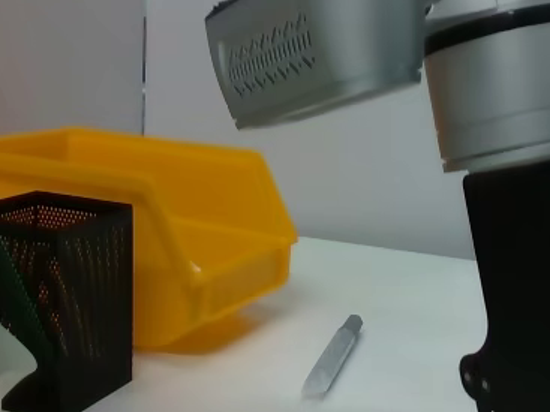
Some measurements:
Tell me how far into the scene the point at (42, 381) sits, measured from the camera. Answer in centimeters. Format: JSON

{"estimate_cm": 48.6}

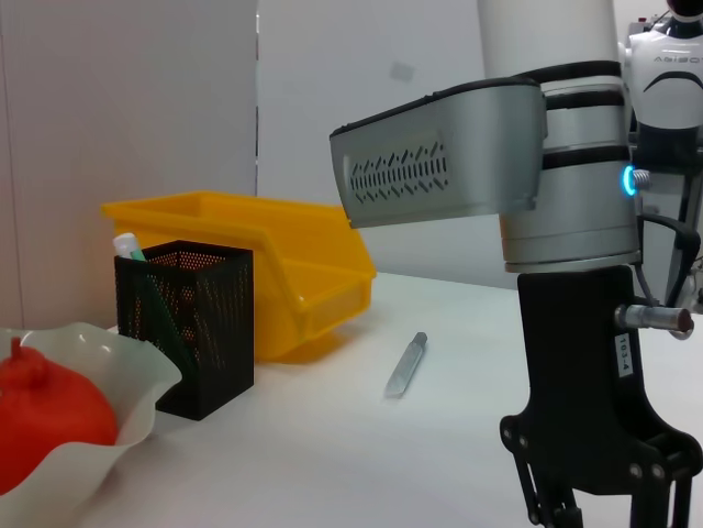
Tell me how far into the scene the point at (110, 380) sits, measured from the camera. Answer in centimeters. Format: JSON

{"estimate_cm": 44.7}

